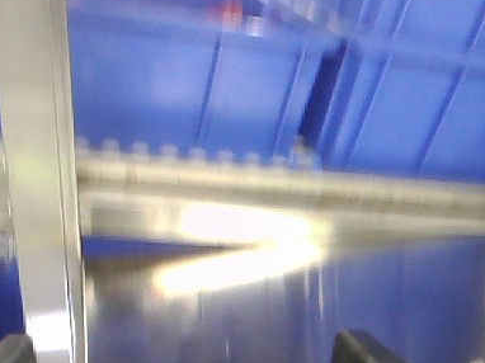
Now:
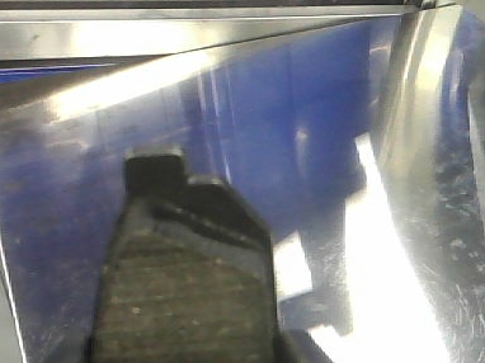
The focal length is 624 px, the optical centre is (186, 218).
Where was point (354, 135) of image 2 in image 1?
[469, 357]
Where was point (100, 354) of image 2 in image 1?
moved
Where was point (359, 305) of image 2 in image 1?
out of view
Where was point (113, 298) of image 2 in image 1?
moved
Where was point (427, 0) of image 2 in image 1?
out of view
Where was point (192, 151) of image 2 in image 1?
[294, 354]
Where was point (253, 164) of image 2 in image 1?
out of view
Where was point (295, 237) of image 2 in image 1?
out of view
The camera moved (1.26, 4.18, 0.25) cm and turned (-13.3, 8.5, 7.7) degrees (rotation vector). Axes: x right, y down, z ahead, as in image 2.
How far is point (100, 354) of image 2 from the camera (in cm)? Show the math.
In image 1: it moved, so can't triangulate
Depth ≈ 10.9 cm
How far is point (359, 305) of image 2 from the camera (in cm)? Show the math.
In image 1: out of view, so can't triangulate
Depth ≈ 43.6 cm
